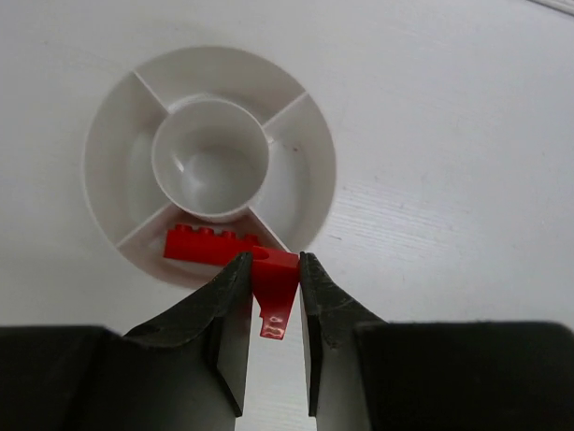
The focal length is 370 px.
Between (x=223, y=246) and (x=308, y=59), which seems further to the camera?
(x=308, y=59)

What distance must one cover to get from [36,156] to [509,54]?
1.434 feet

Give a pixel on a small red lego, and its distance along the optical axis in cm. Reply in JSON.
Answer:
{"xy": [275, 287], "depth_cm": 14.1}

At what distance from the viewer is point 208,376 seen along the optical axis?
73 mm

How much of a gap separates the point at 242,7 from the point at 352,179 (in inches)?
7.08

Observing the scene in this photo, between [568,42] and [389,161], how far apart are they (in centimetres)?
23.2

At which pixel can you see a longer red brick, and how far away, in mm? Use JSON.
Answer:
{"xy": [210, 246], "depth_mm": 234}

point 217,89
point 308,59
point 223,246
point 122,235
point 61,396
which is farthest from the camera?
point 308,59

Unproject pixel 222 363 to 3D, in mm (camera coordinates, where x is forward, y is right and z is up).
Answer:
(86, -15, -35)

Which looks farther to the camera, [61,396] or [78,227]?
[78,227]

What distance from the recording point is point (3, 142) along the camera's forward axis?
287 millimetres

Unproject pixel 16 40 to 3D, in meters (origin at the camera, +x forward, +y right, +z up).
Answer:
(0.294, -0.217, 0.140)

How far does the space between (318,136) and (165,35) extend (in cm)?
17.8

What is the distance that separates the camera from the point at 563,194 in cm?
35.2

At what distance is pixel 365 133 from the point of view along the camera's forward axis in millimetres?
329

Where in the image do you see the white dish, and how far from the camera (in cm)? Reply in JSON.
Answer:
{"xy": [109, 168], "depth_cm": 21.6}

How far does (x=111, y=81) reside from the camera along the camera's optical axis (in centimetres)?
30.1

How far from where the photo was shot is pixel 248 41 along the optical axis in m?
0.320

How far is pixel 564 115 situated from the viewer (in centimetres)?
35.9

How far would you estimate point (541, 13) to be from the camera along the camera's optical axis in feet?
1.196
